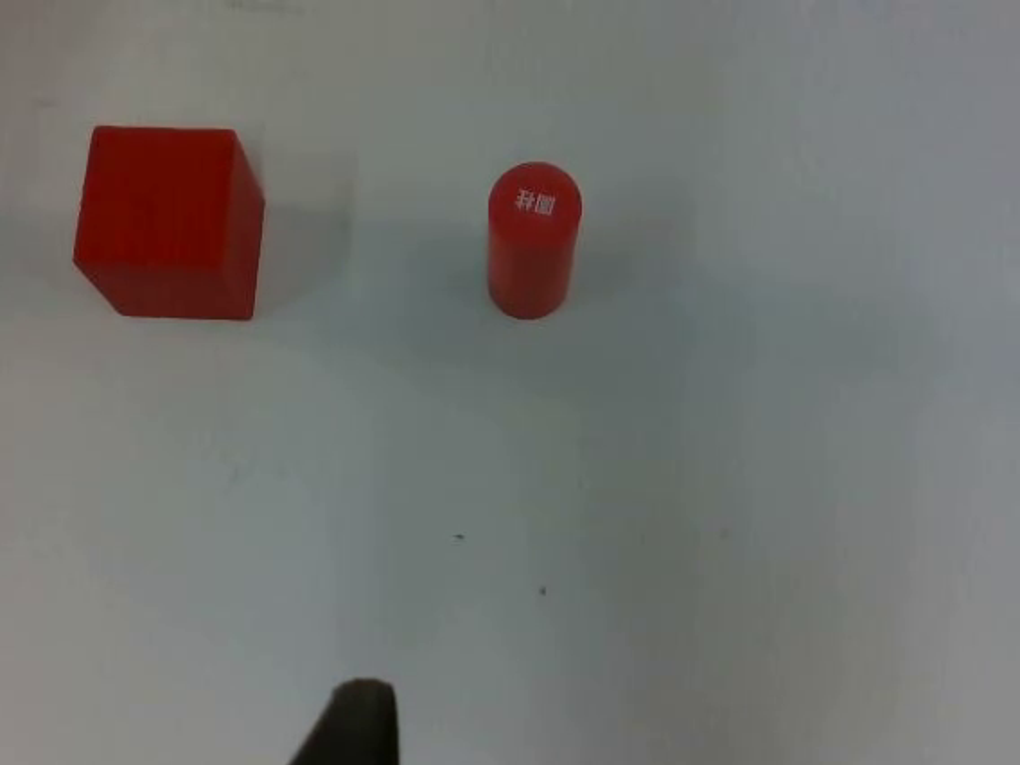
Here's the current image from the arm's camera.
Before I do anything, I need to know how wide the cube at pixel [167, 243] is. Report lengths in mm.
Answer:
65 mm
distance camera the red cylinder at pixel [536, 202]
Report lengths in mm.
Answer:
336 mm
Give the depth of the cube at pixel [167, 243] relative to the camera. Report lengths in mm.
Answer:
355 mm
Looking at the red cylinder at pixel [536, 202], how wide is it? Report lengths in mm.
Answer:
27 mm
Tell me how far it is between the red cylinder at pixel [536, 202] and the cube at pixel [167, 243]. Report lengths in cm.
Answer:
11.9 cm
